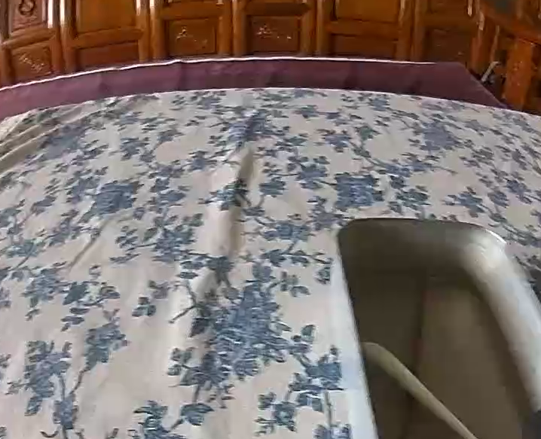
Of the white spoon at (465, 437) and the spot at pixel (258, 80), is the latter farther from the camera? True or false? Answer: True.
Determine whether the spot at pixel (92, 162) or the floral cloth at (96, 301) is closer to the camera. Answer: The floral cloth at (96, 301).
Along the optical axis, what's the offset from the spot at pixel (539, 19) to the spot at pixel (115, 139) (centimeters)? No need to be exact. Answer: -63 centimetres.
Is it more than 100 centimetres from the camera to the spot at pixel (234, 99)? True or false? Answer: False.
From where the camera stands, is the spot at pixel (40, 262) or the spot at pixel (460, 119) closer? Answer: The spot at pixel (40, 262).
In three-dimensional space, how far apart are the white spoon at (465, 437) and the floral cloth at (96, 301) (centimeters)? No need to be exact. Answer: 26 centimetres.
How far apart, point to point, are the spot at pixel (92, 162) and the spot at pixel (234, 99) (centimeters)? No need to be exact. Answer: 22 centimetres.
